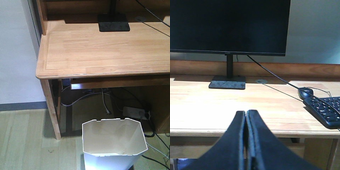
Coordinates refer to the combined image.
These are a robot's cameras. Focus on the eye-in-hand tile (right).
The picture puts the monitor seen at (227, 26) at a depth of 0.76 m.
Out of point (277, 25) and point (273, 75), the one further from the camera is point (273, 75).
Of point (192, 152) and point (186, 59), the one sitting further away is point (186, 59).
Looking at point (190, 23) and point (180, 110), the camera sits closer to point (180, 110).
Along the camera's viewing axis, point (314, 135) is 0.54 m out.
